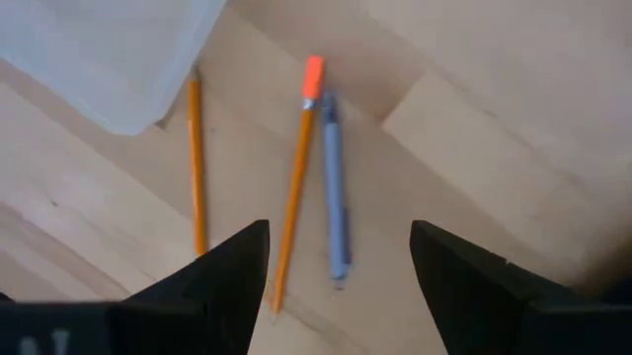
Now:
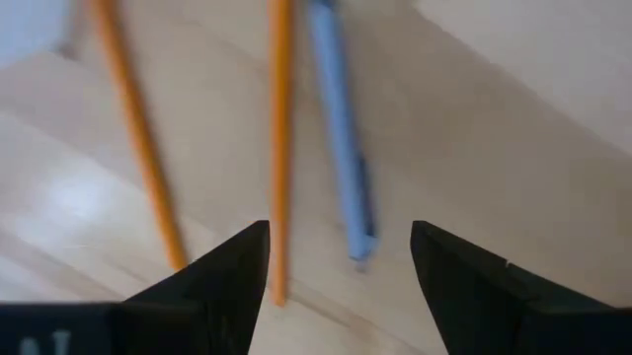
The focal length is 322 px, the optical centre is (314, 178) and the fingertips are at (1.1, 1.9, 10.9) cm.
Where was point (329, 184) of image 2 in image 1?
[322, 226]
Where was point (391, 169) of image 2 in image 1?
[364, 219]
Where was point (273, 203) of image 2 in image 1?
[282, 237]
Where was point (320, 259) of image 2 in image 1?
[310, 279]
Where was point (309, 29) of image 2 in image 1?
[321, 131]
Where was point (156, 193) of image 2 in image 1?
[198, 223]
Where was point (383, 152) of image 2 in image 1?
[360, 208]
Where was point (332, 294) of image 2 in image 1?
[315, 306]
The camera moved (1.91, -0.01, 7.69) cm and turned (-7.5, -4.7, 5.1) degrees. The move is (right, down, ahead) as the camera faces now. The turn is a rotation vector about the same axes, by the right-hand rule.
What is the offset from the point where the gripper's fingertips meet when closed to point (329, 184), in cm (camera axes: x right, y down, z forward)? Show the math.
Match in image 1: (322, 226)
Lens distortion: small
Corrected for the turn = (322, 226) rotated by (7.5, 4.7, -5.1) degrees = (351, 182)
Parallax in x = 351 - 329 = 22 px
Pixels from centre = 351 - 314 = 37 px
Depth = (focal length * move right - pixels from centre * move ahead) / parallax = (322 * 1.91 - 37 * 7.69) / 22 = (615.02 - 284.53) / 22 = 330.49 / 22 = 15.0 cm
Right of the camera = (x - centre x) * depth / focal length = (329 - 314) * 15.0 / 322 = 0.7 cm
Down from the camera = (y - centre y) * depth / focal length = (184 - 178) * 15.0 / 322 = 0.3 cm
From the fingertips = (right, down, depth) - fingertips = (0.7, 0.3, 15.0) - (1.1, 1.9, 10.9) = (-0.4, -1.6, 4.1) cm
Would the fingertips close on that exact spot? no
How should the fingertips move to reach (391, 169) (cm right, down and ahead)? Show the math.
Match in image 1: (364, 219)
Lens distortion: small
Corrected for the turn = (364, 219) rotated by (7.5, 4.7, -5.1) degrees = (393, 171)
Parallax in x = 393 - 391 = 2 px, too small to triangulate
Estimated depth ≈ 14.2 cm
Right of the camera = (x - centre x) * depth / focal length = (391 - 314) * 14.2 / 322 = 3.4 cm
Down from the camera = (y - centre y) * depth / focal length = (169 - 178) * 14.2 / 322 = -0.4 cm
From the fingertips = (right, down, depth) - fingertips = (3.4, -0.4, 14.2) - (1.1, 1.9, 10.9) = (2.3, -2.3, 3.3) cm
Would the fingertips close on that exact spot? no
